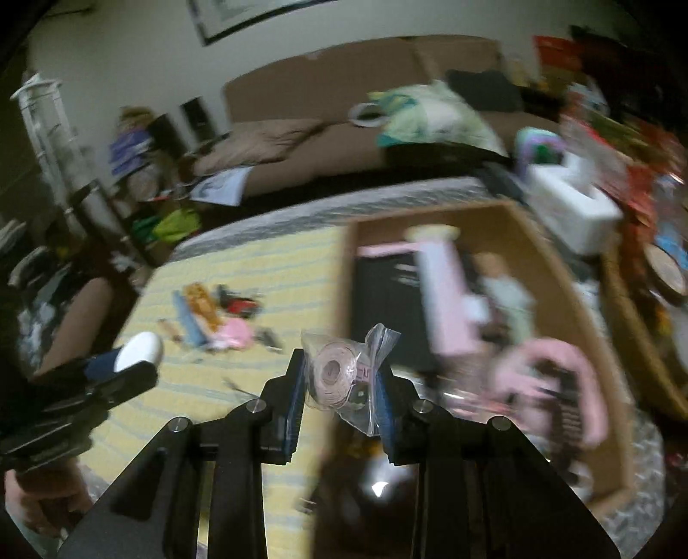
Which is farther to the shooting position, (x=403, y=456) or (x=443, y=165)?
(x=443, y=165)

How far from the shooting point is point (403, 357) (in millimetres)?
221

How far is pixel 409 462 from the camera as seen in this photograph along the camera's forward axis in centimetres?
6.6

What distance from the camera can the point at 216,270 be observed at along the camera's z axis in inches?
19.56

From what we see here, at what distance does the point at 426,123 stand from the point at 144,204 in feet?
5.63

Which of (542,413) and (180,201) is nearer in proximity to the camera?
(542,413)

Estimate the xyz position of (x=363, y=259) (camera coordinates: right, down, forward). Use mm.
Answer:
(33, -32, 332)

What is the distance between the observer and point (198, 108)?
4.177 ft

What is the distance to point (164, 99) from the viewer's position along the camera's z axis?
1.23m

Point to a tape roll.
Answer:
(340, 374)

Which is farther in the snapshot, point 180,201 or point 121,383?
point 180,201

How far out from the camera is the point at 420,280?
11.23 inches

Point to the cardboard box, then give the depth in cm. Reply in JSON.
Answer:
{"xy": [555, 275], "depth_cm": 19.2}

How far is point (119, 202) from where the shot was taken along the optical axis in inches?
53.60

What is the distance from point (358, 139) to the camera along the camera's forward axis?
92.3cm

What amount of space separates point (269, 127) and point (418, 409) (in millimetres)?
1312

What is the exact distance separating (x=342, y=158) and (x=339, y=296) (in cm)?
84.7

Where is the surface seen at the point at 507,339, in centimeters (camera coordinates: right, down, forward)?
(18.1, 5.8, 23.8)

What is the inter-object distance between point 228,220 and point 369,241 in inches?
38.57
